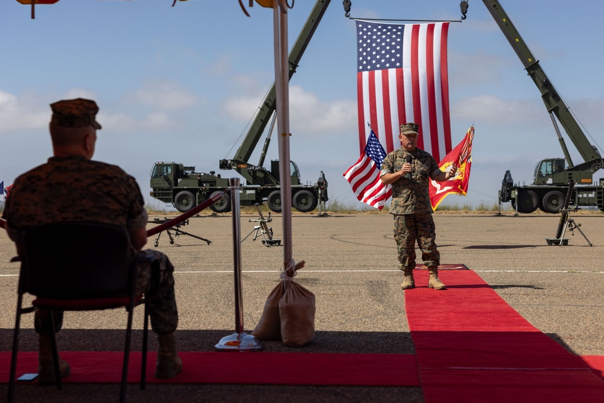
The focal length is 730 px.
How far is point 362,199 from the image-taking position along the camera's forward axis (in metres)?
14.4

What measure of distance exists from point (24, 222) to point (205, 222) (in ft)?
73.5

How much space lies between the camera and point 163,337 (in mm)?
4198

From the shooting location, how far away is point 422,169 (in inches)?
312

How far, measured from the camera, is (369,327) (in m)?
5.81

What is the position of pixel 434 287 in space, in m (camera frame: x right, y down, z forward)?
(1.42, 0.92, 7.86)

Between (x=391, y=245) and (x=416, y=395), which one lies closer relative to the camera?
(x=416, y=395)

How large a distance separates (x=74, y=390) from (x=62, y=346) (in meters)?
1.23

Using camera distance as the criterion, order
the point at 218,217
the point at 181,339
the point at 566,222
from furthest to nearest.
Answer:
1. the point at 218,217
2. the point at 566,222
3. the point at 181,339

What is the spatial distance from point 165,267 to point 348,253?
938cm

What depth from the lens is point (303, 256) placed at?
12722mm

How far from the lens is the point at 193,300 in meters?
7.39

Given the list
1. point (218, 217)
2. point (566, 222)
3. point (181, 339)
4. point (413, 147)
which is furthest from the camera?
point (218, 217)

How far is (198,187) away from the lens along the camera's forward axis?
37.0m

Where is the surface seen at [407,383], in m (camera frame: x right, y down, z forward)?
(0.59, 1.01, 4.05)

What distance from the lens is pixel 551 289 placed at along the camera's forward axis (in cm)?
789

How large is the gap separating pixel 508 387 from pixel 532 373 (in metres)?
0.38

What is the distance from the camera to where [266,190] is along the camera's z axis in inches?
1429

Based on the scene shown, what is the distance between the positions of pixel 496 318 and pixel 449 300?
3.38ft

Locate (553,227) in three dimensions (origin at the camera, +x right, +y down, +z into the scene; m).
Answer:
(7.57, 0.78, 21.94)

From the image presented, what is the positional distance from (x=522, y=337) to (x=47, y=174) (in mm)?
3520

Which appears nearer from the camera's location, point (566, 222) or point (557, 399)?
point (557, 399)

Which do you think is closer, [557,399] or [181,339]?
[557,399]
